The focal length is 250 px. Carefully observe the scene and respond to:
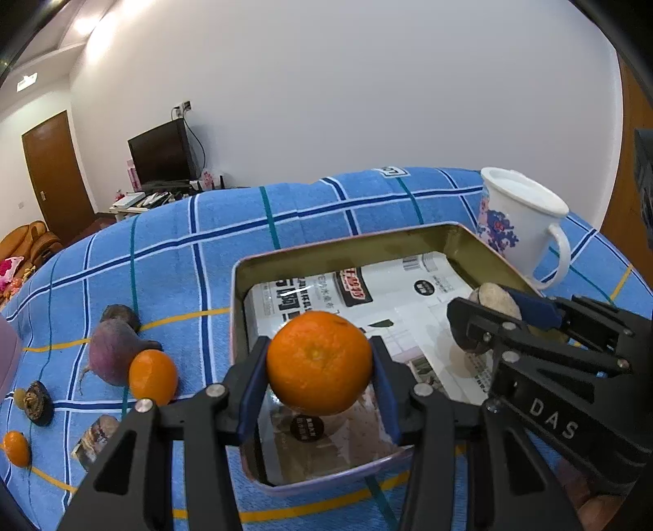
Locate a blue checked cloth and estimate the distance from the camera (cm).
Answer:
[171, 253], 21.6 cm

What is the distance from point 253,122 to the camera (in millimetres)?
1146

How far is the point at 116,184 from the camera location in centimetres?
206.6

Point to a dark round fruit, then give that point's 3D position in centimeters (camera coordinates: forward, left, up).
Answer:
(121, 314), at (17.2, 18.0, -3.2)

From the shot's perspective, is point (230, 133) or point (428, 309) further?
point (230, 133)

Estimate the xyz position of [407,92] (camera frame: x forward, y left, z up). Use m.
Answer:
(0.789, -0.372, 0.793)

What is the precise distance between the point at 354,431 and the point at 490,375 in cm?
10.1

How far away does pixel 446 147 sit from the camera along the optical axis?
87.7 centimetres

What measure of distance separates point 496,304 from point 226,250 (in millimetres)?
222

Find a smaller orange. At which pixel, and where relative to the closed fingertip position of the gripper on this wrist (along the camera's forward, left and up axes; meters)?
[152,375], offset (-0.006, 0.105, -0.026)

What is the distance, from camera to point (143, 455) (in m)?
0.042

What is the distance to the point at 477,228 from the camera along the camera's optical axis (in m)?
0.216

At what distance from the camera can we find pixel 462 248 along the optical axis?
0.682 feet

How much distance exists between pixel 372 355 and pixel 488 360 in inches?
4.29

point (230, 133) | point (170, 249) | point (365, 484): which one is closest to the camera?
point (365, 484)

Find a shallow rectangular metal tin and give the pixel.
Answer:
(241,286)

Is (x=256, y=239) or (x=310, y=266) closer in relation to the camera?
(x=310, y=266)

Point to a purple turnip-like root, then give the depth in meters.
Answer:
[114,351], 0.124 meters

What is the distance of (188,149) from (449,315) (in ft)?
5.555

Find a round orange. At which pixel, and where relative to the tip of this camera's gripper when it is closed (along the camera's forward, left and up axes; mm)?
[319, 361], offset (-41, 0, 4)

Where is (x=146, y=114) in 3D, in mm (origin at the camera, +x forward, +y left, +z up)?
(1319, 1398, 1333)

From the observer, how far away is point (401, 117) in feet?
2.868

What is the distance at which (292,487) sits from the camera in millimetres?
68
